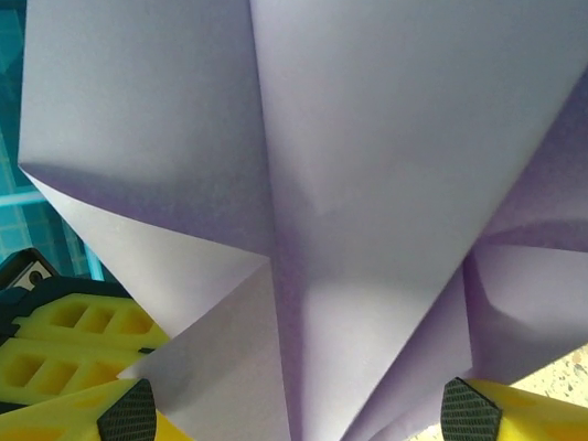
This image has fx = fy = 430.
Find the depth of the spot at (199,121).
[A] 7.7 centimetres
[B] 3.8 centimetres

A

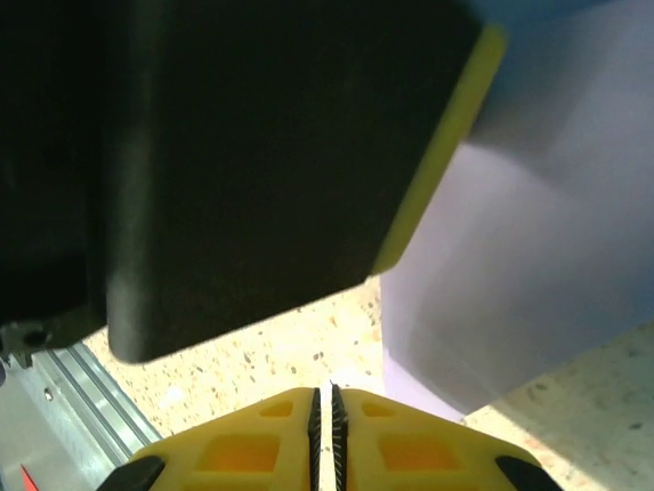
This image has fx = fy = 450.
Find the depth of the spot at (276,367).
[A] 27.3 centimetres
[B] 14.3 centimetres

B

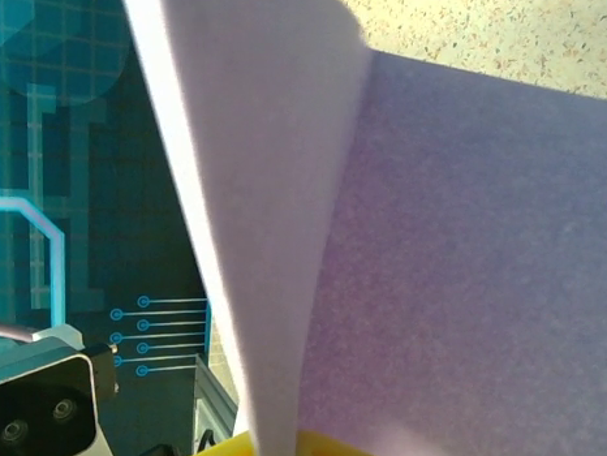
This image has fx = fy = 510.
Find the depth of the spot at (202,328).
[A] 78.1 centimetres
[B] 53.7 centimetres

A

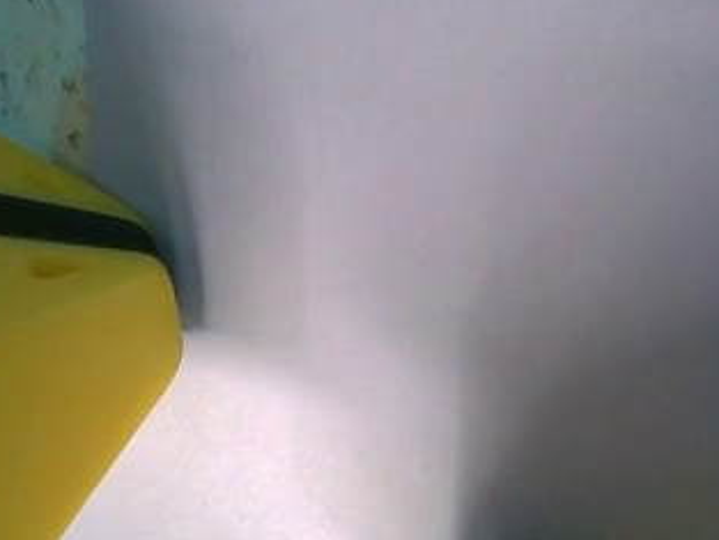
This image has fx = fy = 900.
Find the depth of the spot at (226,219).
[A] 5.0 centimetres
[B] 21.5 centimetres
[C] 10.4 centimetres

C

